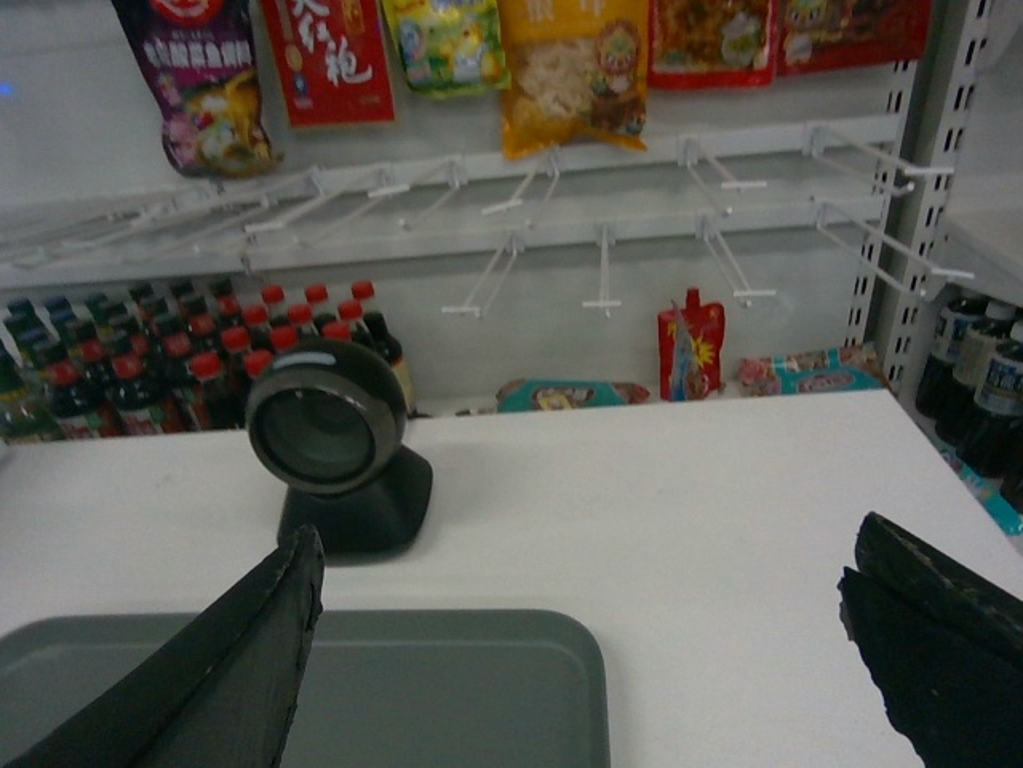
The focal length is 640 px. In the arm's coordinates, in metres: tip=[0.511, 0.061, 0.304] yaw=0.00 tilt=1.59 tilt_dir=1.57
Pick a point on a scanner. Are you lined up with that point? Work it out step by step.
Scanner: pixel (326, 423)
Spot straight below the gripper: below the image
Gap right in the image ≈ -0.142 m
Gap up in the image ≈ 0.246 m
Image right, in the arm's axes = (cos(yaw), sin(yaw)) = (cos(0.00), sin(0.00)) = (1.000, 0.000)
Image up, in the arm's axes = (-sin(yaw), cos(yaw)) = (0.000, 1.000)
Move = gap right · image right + gap up · image up = -0.142 · (1.000, 0.000) + 0.246 · (0.000, 1.000) = (-0.142, 0.246) m
New position = tip + move = (0.511, 0.061) + (-0.142, 0.246) = (0.369, 0.307) m
Length of the move = √((-0.142)² + 0.246²) = 0.284 m
Lined up (within 0.02 m)? 0.284 ≥ 0.02, so no
